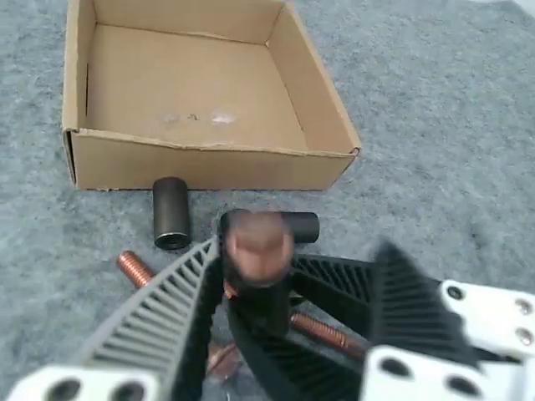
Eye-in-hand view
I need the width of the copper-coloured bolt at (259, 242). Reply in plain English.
21 mm or so.

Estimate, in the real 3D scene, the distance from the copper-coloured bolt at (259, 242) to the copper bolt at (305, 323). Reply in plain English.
Straight line: 98 mm.

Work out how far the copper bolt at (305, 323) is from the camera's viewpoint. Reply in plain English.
Approximately 195 mm.

